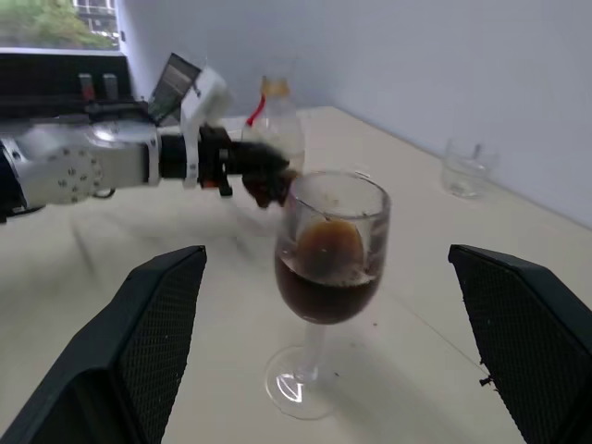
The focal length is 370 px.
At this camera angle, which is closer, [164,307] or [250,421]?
[164,307]

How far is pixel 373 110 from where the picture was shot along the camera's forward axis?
2.805 ft

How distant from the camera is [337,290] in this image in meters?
0.210

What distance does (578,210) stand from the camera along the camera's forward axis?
0.578 meters

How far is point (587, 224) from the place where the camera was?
0.572m

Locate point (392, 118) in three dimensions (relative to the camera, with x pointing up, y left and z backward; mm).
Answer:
(227, -231, -821)

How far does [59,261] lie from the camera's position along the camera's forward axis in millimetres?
394

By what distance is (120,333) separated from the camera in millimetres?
62

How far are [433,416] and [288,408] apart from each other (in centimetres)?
11.6

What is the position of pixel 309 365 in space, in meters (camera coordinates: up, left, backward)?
(-0.119, -0.016, -0.300)

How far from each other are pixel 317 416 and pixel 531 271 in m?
0.251

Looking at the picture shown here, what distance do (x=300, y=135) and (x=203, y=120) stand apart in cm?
11.3

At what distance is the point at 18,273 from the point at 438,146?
72.4 cm

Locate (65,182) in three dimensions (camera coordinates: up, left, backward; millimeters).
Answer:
(34, 202, -329)

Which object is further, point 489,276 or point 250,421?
point 250,421

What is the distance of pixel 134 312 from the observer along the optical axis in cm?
6.6

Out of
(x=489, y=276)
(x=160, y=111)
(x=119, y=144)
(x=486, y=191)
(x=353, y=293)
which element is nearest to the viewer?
(x=489, y=276)

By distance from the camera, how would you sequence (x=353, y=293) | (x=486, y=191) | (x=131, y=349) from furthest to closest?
(x=486, y=191), (x=353, y=293), (x=131, y=349)

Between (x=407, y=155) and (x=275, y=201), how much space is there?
41.4cm

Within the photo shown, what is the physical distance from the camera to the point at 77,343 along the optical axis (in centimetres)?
6.1

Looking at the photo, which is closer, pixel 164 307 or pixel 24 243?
pixel 164 307

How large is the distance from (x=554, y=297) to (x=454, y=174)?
58.8 centimetres

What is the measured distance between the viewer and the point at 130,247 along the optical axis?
0.423 m
